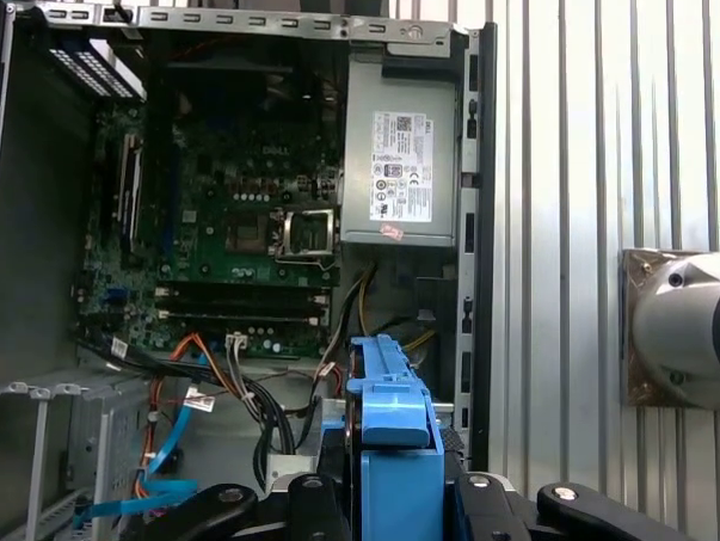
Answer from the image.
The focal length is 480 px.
Estimate the distance between the camera and the spot at (88, 505). (Unit: cm) Just the number. 26.3
Estimate the distance between the camera and the spot at (380, 191). (Unit: cm) Just the number. 32.6
Estimate the distance between the camera and the spot at (73, 184). (Unit: cm) Just the number. 43.3
Estimate the distance between the camera and the spot at (675, 151). (Unit: cm) Just the number. 50.3
Estimate the distance between the camera and the spot at (576, 291). (Unit: cm) Just the number. 48.8
Estimate the distance between the camera and the spot at (6, 151). (Unit: cm) Just the number. 34.0
